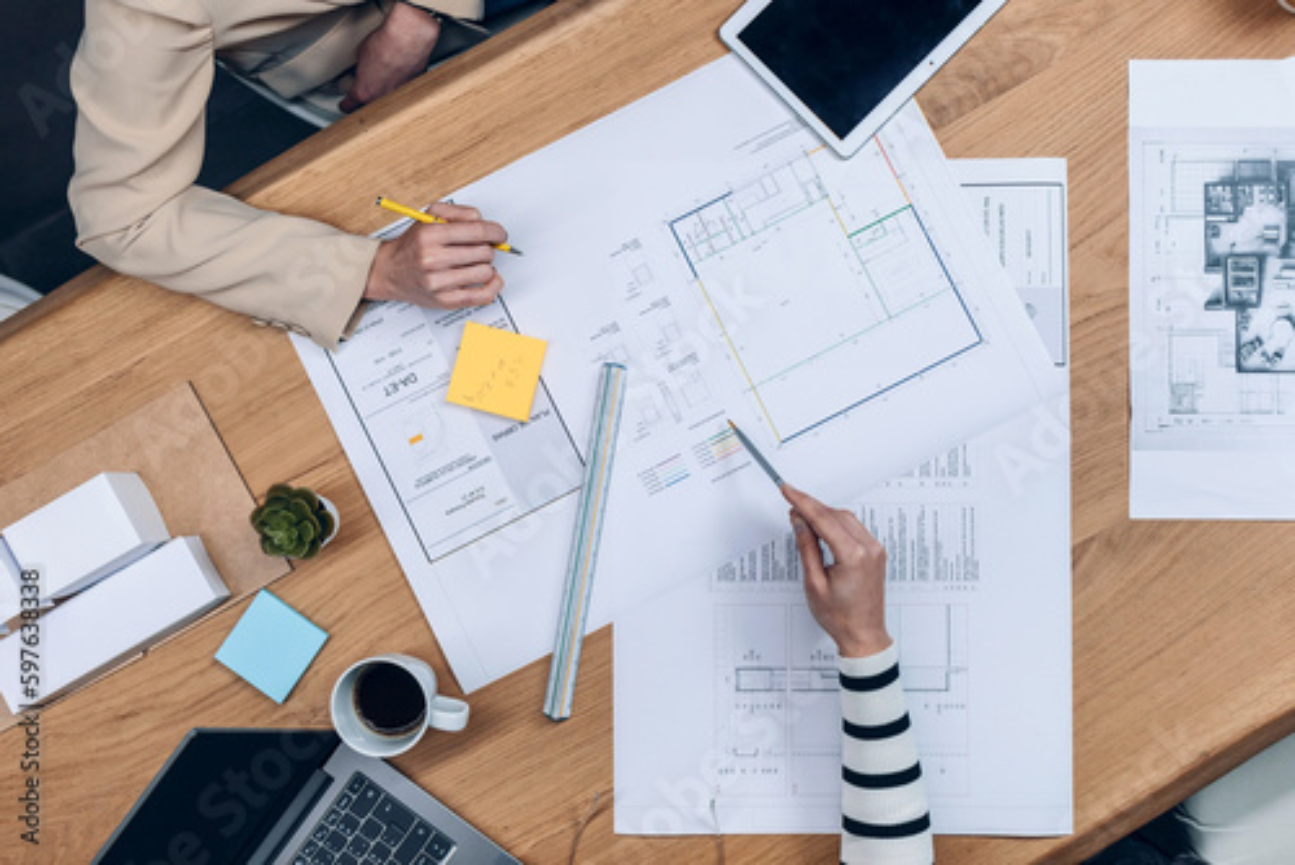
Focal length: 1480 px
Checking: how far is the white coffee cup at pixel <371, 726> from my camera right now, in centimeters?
131.5 centimeters
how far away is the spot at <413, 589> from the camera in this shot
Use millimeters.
1351 millimeters
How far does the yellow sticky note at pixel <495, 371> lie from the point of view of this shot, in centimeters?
134.4 centimeters
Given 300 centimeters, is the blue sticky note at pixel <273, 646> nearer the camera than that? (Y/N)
Y
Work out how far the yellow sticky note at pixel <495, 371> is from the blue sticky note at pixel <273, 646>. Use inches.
12.7 inches
